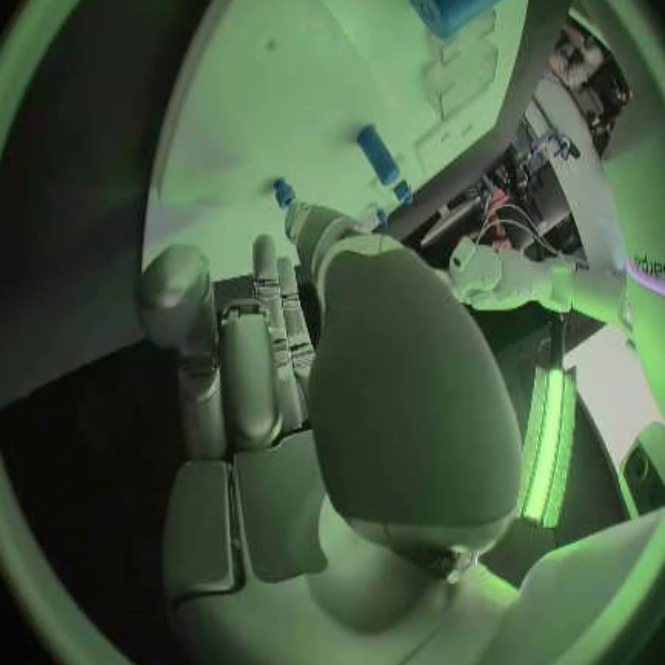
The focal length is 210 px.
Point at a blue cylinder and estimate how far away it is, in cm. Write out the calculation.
Position in the image: (368, 140)
Edge pixels: (363, 130), (394, 183)
Size in the image = sqrt((394 - 363)**2 + (183 - 130)**2) = 61 px
True size ~ 4.3 cm
Distance from the camera = focal length * true size / size in the image = 210 * 4.3 / 61 = 14.8 cm
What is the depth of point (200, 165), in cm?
8.9
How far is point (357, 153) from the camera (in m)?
0.17
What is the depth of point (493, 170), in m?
0.59
